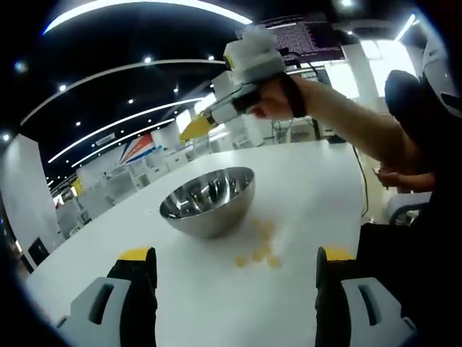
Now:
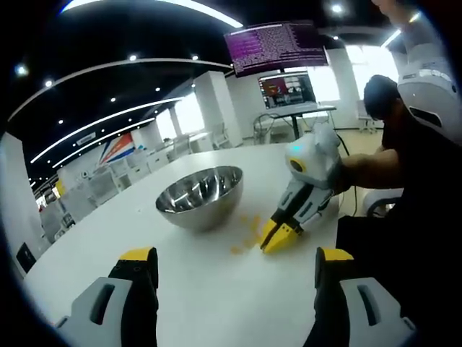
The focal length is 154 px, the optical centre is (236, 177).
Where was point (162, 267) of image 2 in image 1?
[164, 272]
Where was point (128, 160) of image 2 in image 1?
[146, 160]
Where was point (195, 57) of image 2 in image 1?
[211, 57]
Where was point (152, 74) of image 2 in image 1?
[169, 76]
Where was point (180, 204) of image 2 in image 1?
[186, 207]
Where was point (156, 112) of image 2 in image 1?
[175, 113]
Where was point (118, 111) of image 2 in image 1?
[136, 113]
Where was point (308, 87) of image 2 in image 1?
[326, 82]
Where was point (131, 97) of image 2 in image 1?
[148, 99]
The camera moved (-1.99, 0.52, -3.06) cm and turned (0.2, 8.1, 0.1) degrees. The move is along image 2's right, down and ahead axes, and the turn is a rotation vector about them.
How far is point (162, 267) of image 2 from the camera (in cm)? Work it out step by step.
Same point in image 1: (164, 272)
Lens distortion: too large to triangulate
Estimated depth ~ 22.9 cm
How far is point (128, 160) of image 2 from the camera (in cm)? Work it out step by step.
Same point in image 1: (146, 160)
Lens distortion: too large to triangulate
Estimated depth ~ 198.0 cm
